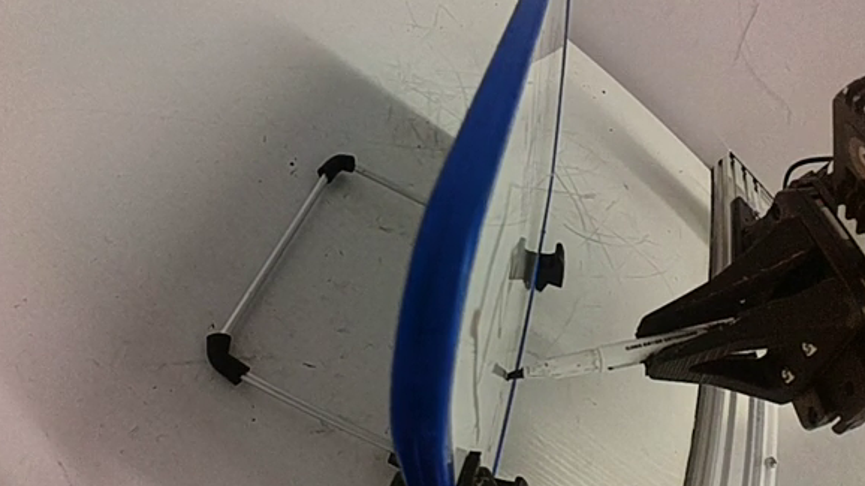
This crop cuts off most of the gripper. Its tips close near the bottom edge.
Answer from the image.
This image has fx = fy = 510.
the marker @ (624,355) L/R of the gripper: right
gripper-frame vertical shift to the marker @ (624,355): down 0.031 m
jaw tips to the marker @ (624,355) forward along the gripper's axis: 0.076 m
